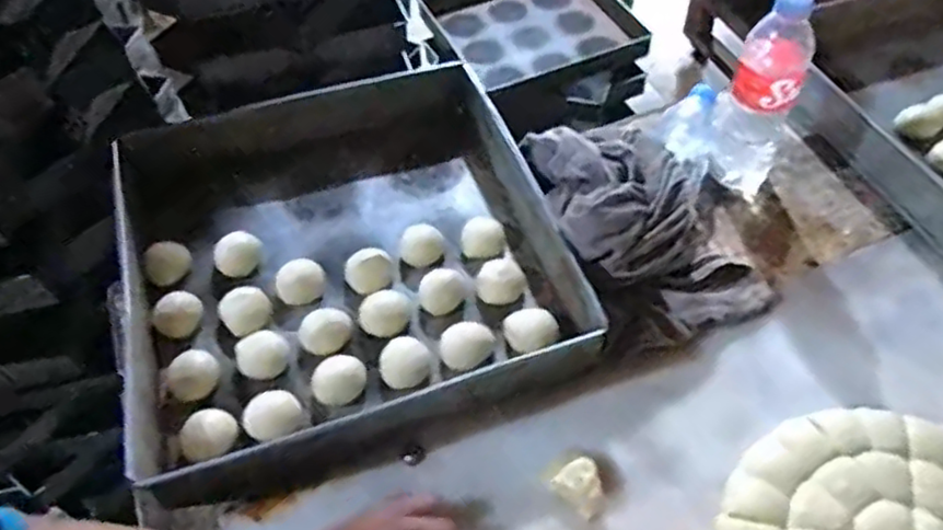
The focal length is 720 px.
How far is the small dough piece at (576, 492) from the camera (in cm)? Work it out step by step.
Opposite edges: (557, 472), (600, 510)
Actual size ≈ 4.8 cm
Size in the image = sqrt((600 - 557)^2 + (510 - 472)^2) = 57 px
Distance from the camera = focal length * actual size / size in the image = 720 * 4.8 / 57 = 60.6 cm
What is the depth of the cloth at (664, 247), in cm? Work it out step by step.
Opposite edges: (552, 127), (693, 336)
Actual size ≈ 25.4 cm
Size in the image = sqrt((693 - 552)^2 + (336 - 127)^2) = 252 px
Distance from the camera = focal length * actual size / size in the image = 720 * 25.4 / 252 = 72.6 cm
